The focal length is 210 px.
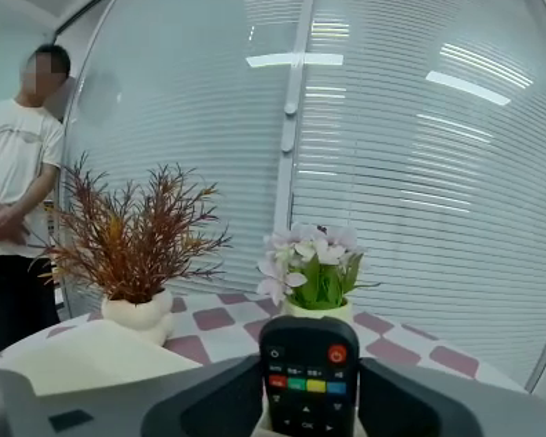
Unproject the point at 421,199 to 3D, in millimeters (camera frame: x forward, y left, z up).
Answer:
(429, -353, 58)

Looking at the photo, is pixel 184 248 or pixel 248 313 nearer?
pixel 184 248

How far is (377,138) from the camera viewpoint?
18.08 inches

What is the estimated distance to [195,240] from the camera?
300 mm

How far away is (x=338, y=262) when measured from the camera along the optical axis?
0.898 ft

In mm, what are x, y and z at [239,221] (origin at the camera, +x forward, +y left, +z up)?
(561, 90, -7)

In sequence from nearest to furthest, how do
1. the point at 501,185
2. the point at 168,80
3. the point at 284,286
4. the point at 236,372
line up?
the point at 236,372 → the point at 284,286 → the point at 501,185 → the point at 168,80

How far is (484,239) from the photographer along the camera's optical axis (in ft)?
1.23

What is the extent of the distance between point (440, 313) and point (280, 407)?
22.43 inches

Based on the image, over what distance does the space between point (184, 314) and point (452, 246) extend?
0.64 meters

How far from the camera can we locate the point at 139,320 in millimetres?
237

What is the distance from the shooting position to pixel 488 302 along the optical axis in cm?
36.1

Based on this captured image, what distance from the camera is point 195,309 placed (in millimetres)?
409

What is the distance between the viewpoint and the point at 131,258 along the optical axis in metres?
0.24

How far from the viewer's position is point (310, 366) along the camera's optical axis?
77mm

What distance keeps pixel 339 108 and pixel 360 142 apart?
0.10 m

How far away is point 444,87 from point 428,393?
681mm

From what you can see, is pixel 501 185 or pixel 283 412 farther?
pixel 501 185

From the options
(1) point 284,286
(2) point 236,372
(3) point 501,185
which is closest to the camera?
(2) point 236,372

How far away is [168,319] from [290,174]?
0.39m

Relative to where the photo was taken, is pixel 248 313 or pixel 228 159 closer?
pixel 248 313

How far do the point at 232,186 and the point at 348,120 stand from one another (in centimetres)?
33.8

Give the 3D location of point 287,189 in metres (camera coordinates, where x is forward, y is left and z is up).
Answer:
(0.512, -0.034, 0.071)
